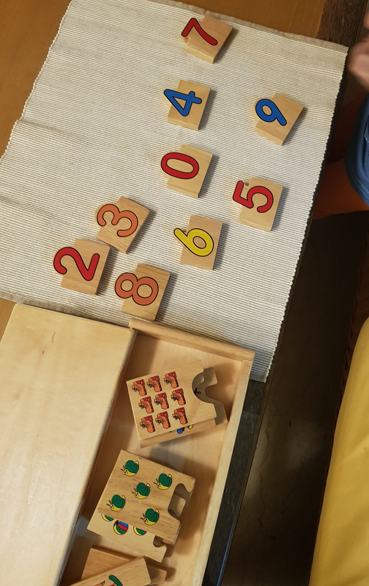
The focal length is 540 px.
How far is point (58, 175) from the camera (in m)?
0.665
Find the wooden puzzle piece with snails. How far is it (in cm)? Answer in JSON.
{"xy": [145, 496], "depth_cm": 53.4}
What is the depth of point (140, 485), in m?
0.539
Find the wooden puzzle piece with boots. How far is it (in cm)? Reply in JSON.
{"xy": [171, 402], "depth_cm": 56.0}
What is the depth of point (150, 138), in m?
0.683
